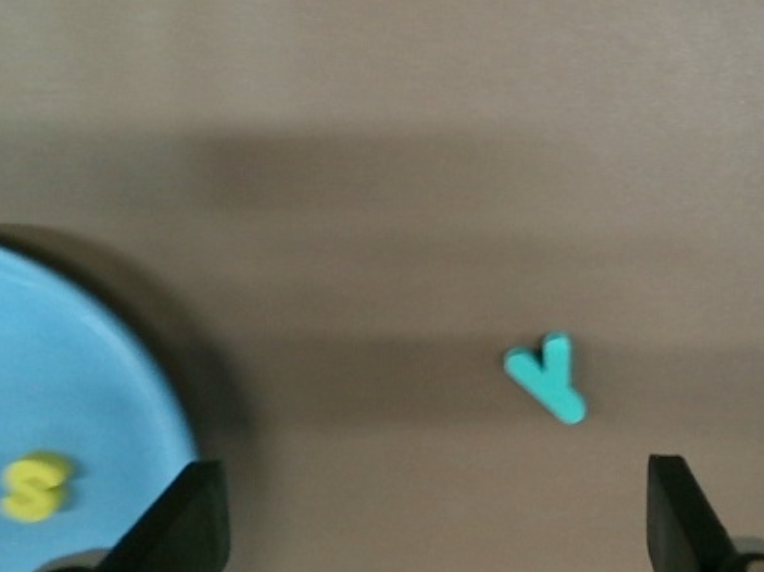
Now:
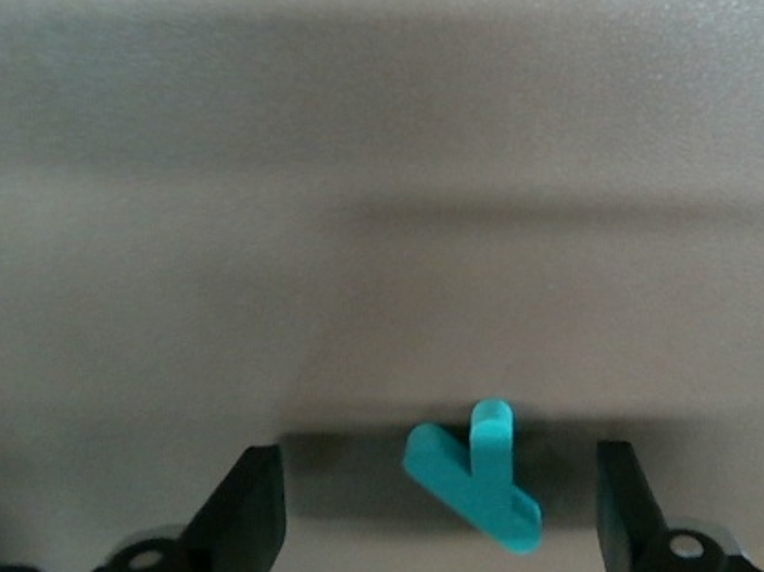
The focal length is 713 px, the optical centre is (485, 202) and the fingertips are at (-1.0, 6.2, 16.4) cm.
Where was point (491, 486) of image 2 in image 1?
[556, 381]
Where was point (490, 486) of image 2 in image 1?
[555, 381]
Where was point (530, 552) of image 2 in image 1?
[577, 422]
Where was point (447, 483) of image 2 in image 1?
[529, 378]
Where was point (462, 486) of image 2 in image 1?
[537, 379]
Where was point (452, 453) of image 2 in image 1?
[532, 361]
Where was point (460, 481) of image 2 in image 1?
[536, 376]
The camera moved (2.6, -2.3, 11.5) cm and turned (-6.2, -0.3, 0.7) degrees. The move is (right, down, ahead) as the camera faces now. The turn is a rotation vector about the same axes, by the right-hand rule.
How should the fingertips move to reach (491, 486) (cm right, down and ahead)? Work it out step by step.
Match in image 1: (556, 381)
Lens distortion: small
With the camera's turn undone = (556, 381) rotated by (6.2, 0.3, -0.7) degrees = (560, 300)
Shift in y = 300 − 486 = -186 px
Pixels from centre = 300 − 202 = 98 px
Depth = (focal length × move down − pixels from centre × move ahead) / shift = (713 × (-2.3) − 98 × 11.5) / (-186) = (-1639.9 − 1127) / (-186) = -2766.9 / (-186) = 14.9 cm
Right of the camera = (x − centre x) × depth / focal length = (491 − 485) × 14.9 / 713 = 0.1 cm
Down from the camera = (y − centre y) × depth / focal length = (486 − 202) × 14.9 / 713 = 5.9 cm
From the fingertips = (right, down, depth) − fingertips = (0.1, 5.9, 14.9) − (-1.0, 6.2, 16.4) = (1.1, -0.3, -1.5) cm
Between the fingers? yes
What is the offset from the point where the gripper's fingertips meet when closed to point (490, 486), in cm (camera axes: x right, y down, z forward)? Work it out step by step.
Match in image 1: (555, 381)
Lens distortion: small
With the camera's turn undone = (555, 381) rotated by (6.2, 0.3, -0.7) degrees = (559, 300)
Shift in y = 300 − 486 = -186 px
Pixels from centre = 300 − 202 = 98 px
Depth = (focal length × move down − pixels from centre × move ahead) / shift = (713 × (-2.3) − 98 × 11.5) / (-186) = (-1639.9 − 1127) / (-186) = -2766.9 / (-186) = 14.9 cm
Right of the camera = (x − centre x) × depth / focal length = (490 − 485) × 14.9 / 713 = 0.1 cm
Down from the camera = (y − centre y) × depth / focal length = (486 − 202) × 14.9 / 713 = 5.9 cm
From the fingertips = (right, down, depth) − fingertips = (0.1, 5.9, 14.9) − (-1.0, 6.2, 16.4) = (1.1, -0.3, -1.5) cm
Between the fingers? yes
